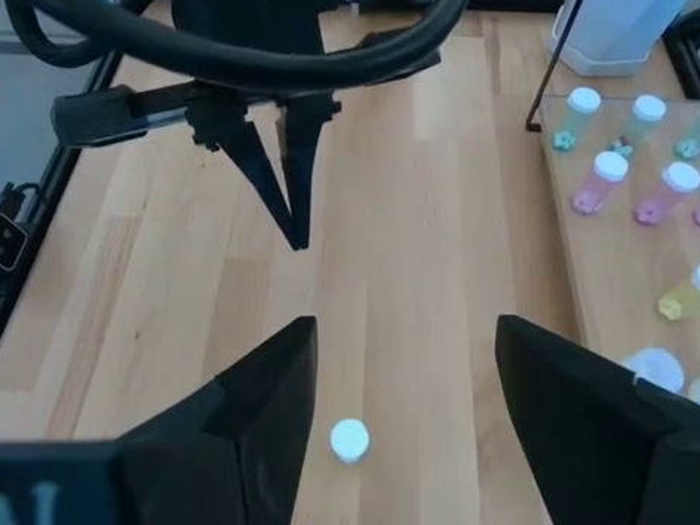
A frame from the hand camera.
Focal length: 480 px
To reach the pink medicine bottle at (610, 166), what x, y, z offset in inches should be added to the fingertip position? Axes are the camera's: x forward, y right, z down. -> 11.4, 7.8, -3.5
